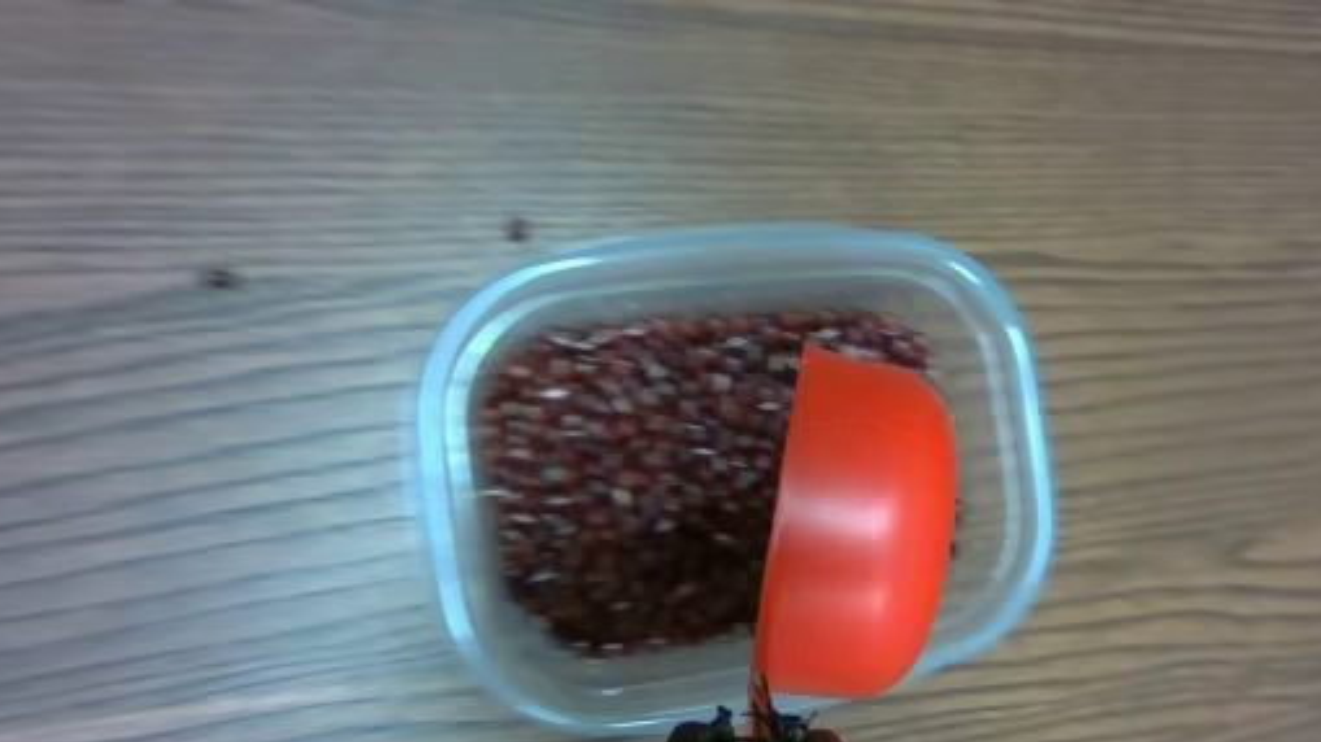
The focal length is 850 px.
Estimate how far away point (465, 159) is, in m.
0.26
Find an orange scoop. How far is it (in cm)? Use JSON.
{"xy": [868, 489], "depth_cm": 12.8}
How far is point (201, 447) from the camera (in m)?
0.24
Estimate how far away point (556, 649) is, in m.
0.22
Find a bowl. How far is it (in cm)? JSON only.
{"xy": [746, 268], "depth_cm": 21.2}
